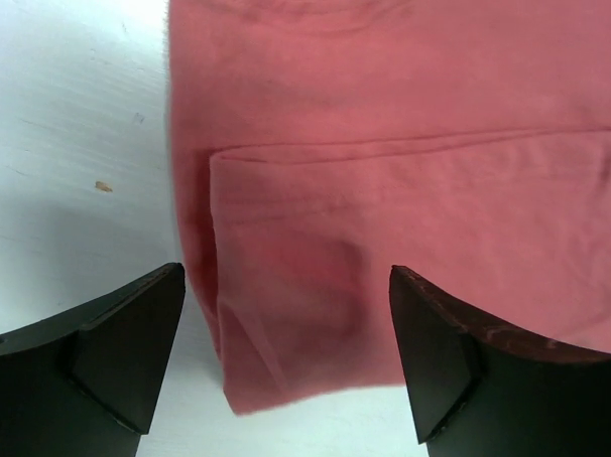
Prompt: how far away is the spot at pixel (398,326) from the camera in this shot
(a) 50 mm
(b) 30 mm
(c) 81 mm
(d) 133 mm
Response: d

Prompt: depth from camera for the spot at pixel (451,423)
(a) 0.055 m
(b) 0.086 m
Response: b

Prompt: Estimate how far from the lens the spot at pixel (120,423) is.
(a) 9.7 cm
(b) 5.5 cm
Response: a

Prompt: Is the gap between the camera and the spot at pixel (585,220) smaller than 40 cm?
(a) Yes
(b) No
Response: a

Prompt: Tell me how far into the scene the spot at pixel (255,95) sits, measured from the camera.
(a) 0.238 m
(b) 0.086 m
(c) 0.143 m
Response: c

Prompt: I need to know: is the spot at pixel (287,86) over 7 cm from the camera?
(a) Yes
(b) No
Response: a

